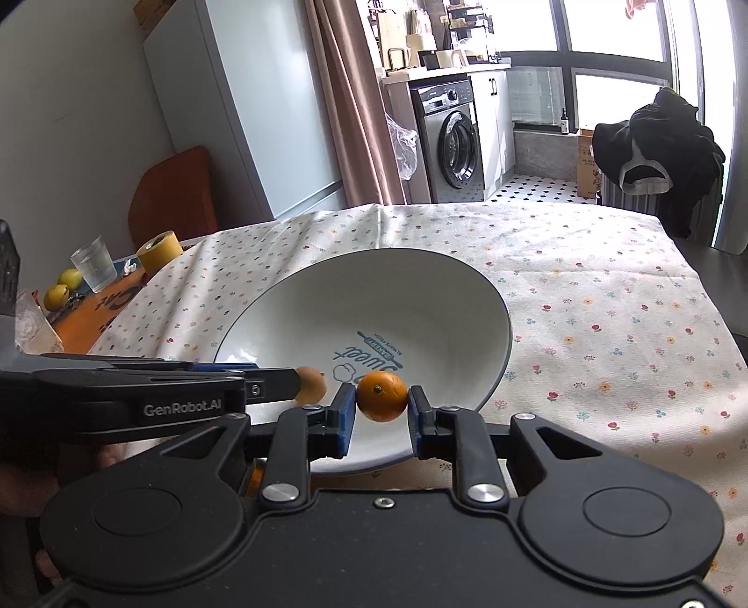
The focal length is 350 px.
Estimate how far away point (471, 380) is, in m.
0.199
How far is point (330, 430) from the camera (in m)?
0.093
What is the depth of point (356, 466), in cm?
15.4
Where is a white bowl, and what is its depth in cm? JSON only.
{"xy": [419, 315], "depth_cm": 27.2}
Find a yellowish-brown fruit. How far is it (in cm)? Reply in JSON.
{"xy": [312, 389], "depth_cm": 19.9}
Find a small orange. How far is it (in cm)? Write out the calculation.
Location: (383, 393)
Opposite edges: (381, 371), (381, 421)
Size in the image = 421 - 371 = 50 px
Actual size: about 2.0 cm
Depth = focal length * actual size / size in the image = 350 * 2.0 / 50 = 14.0 cm
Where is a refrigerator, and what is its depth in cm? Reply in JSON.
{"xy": [234, 75], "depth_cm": 76.5}
